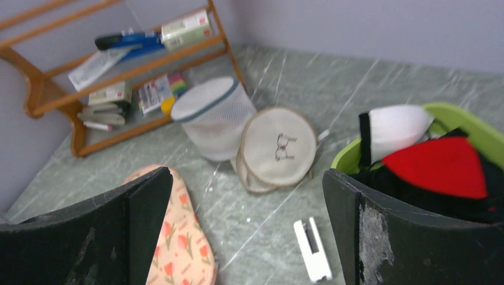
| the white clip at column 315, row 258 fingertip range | 35cm |
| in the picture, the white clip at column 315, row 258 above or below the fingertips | below |
